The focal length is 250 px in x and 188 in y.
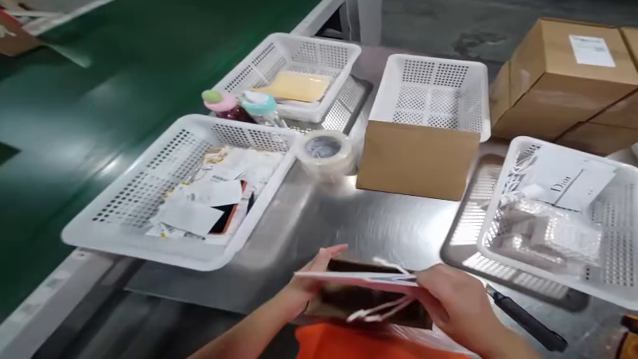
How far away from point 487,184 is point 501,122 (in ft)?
0.72

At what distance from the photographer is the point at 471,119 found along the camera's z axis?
66.3 centimetres

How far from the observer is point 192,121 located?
2.384 ft

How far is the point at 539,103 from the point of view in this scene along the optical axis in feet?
1.58

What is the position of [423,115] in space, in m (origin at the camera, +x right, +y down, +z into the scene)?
(0.318, -0.265, 0.718)

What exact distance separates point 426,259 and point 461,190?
228mm

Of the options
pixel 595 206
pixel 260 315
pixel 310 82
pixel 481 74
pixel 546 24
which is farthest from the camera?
pixel 310 82

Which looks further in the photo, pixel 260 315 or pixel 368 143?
pixel 368 143

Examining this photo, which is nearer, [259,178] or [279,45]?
[259,178]

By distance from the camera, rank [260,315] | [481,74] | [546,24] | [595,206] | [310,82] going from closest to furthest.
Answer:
1. [260,315]
2. [546,24]
3. [595,206]
4. [481,74]
5. [310,82]

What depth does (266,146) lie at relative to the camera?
29.18 inches

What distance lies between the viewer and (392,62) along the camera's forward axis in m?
0.73

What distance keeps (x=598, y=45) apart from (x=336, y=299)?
881mm

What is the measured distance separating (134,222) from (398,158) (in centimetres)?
61.8

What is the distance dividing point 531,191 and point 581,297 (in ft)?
1.00

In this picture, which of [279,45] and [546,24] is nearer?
[546,24]

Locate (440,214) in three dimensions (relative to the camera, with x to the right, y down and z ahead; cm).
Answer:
(28.8, 11.3, 56.6)

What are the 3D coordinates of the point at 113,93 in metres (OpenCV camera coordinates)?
(-0.564, -0.330, 0.886)

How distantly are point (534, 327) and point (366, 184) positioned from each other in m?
0.51

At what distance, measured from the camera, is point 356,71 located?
3.13 meters

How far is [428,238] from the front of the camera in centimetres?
54.8

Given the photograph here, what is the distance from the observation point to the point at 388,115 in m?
0.73

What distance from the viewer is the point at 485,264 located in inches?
19.64
